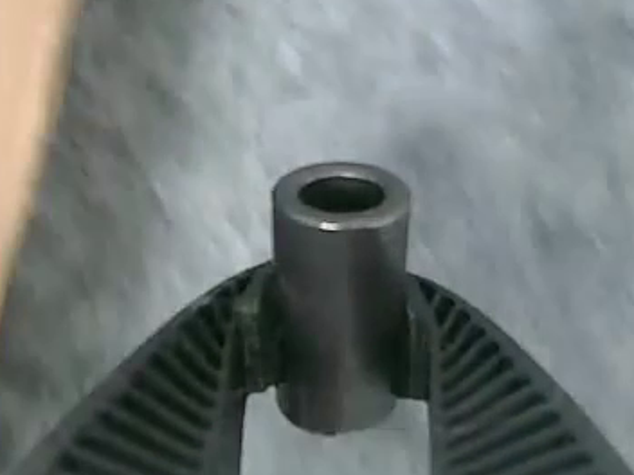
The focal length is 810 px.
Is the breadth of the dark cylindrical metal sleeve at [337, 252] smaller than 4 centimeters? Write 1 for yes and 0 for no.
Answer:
1
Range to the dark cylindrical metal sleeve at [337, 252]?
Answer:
102 millimeters or so.
